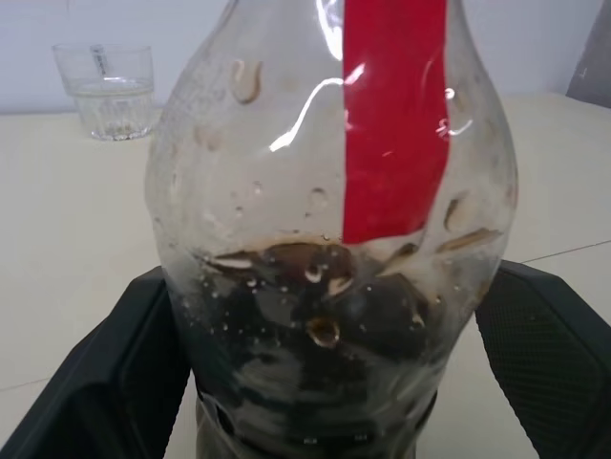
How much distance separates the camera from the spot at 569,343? roughly 6.3 centimetres
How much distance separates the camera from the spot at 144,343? roughly 6.4 centimetres
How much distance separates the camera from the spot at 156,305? roughly 6.9 centimetres
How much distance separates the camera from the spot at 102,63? roughly 34.3 centimetres
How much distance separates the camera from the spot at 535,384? roughly 6.9 centimetres
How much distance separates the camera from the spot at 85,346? roughly 6.1 centimetres
